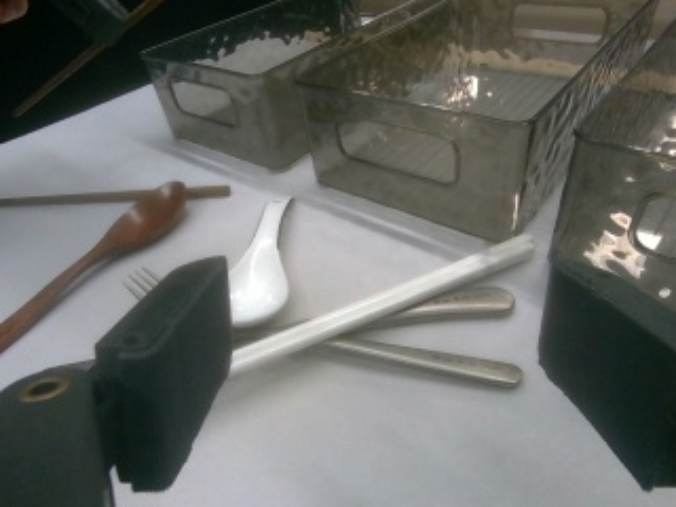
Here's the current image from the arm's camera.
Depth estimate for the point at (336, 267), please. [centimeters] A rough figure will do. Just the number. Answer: 27
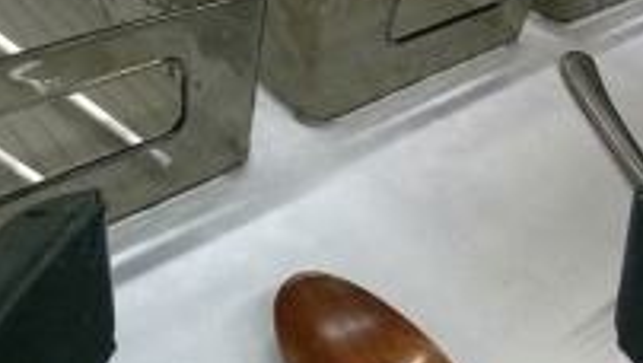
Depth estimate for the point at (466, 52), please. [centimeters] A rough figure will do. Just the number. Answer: 34
